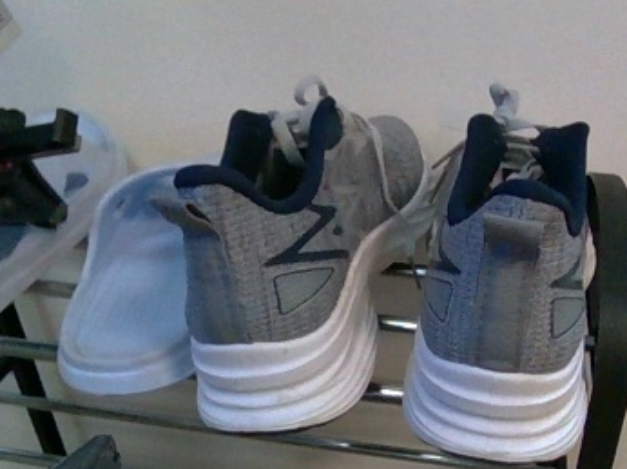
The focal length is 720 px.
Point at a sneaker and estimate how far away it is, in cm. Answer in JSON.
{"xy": [495, 390], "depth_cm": 30.8}
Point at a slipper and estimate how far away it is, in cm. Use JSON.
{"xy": [125, 341], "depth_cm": 39.9}
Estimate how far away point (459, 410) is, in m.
0.32
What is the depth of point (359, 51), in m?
0.51
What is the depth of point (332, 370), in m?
0.35
